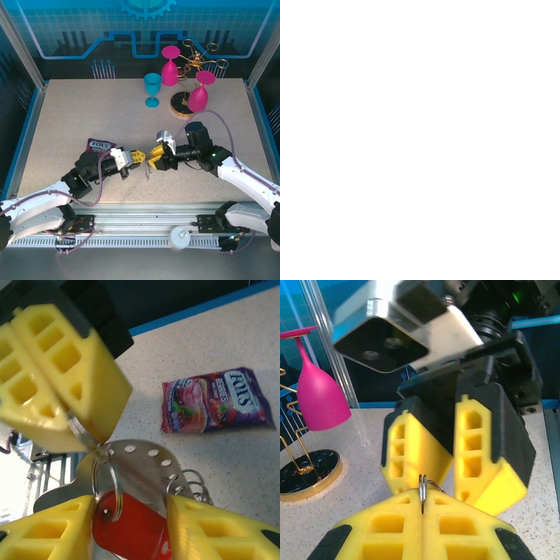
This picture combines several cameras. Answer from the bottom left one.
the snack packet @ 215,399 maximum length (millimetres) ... 160
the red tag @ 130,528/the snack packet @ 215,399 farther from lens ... snack packet
